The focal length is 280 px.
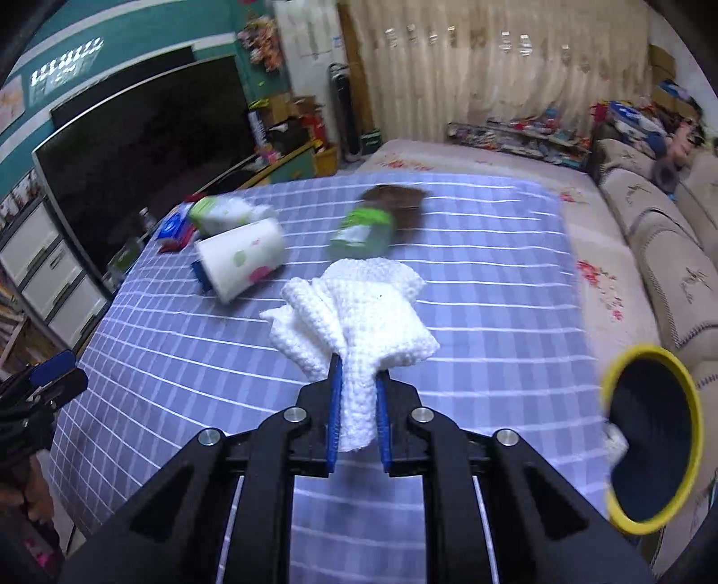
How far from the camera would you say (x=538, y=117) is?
1.693 m

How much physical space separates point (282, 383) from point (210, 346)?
0.299ft

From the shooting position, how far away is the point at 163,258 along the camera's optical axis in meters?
0.367

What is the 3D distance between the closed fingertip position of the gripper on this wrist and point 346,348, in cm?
1.7

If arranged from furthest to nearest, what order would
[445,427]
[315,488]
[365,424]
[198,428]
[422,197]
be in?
[422,197] > [198,428] > [315,488] > [365,424] > [445,427]

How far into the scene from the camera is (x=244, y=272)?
24.9 centimetres

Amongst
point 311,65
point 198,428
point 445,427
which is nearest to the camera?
point 445,427

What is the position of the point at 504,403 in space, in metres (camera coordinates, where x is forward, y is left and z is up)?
(0.165, -0.105, -0.077)

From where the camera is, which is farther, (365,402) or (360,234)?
(360,234)

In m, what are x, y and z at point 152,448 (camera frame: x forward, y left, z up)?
(0.167, 0.182, -0.137)

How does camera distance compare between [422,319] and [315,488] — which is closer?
[315,488]

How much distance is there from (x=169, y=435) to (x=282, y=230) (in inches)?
10.91

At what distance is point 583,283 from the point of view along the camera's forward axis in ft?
2.711

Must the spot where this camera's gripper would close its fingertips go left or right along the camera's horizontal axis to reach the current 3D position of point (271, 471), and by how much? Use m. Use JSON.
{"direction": "left", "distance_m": 0.021}

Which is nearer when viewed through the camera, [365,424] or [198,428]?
[365,424]

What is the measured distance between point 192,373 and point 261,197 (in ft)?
0.930

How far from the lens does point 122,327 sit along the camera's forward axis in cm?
27.5

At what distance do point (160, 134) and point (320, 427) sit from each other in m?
1.756

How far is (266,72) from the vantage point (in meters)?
1.685

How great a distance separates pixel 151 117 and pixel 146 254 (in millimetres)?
1307

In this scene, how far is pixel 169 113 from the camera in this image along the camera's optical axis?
3.460ft

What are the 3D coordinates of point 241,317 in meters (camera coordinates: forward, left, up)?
(0.255, 0.114, -0.023)

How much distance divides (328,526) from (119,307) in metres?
0.405

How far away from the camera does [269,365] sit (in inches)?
8.49

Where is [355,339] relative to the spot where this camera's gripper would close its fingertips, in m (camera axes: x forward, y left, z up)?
(-0.010, 0.002, 0.017)

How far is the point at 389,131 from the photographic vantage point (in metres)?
2.412

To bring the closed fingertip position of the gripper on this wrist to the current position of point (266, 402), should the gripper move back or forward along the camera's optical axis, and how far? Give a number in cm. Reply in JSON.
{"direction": "forward", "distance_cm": 6.4}
